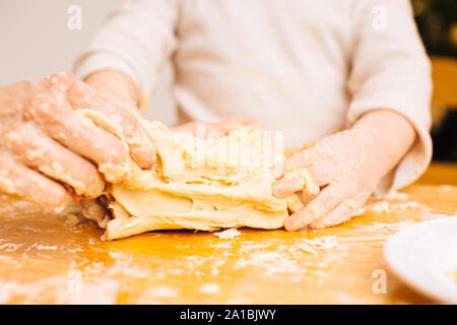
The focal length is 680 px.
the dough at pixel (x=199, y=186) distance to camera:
61 centimetres
